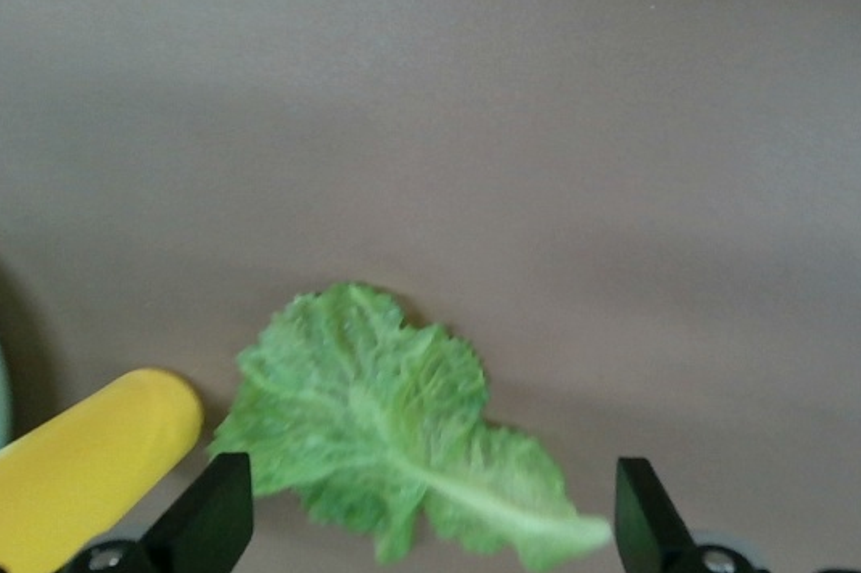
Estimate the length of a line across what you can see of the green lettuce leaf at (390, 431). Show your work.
Actual size ≈ 17.2 cm
Opposite edges: (241, 352), (602, 544)
Apparent size = √((602 - 241)² + (544 - 352)²) = 409 px
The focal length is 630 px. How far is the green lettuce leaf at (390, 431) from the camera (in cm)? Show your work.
Depth = focal length × actual size / apparent size = 630 × 17.2 / 409 = 26.5 cm
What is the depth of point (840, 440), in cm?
26.9
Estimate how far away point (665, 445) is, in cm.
27.6
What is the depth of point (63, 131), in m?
0.274
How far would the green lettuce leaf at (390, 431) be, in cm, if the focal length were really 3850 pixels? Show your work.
Depth = focal length × actual size / apparent size = 3850 × 17.2 / 409 = 161.9 cm
